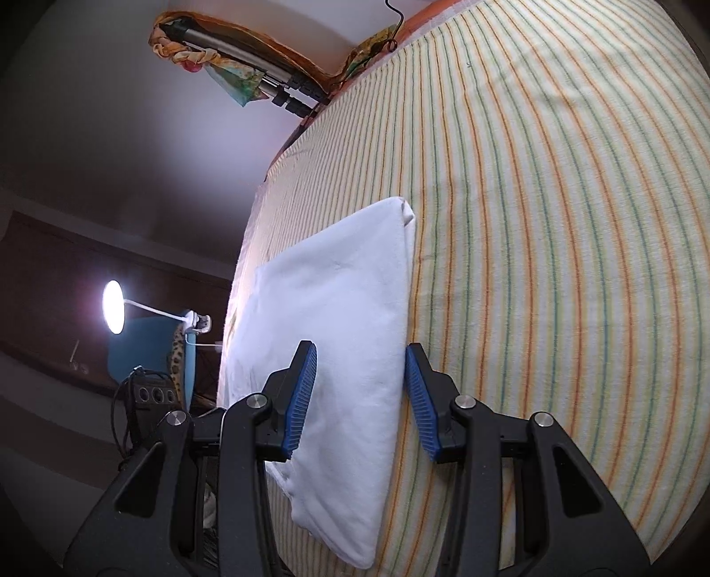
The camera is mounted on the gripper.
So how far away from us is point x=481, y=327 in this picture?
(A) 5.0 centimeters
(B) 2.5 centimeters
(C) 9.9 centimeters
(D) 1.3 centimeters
(C)

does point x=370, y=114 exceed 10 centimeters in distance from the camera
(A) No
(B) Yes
(B)

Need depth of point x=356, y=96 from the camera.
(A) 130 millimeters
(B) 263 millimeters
(B)

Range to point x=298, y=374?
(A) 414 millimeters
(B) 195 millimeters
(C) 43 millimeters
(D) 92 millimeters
(D)

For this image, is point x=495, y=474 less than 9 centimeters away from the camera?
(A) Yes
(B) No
(A)

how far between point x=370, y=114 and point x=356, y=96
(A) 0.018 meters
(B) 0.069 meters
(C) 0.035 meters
(B)

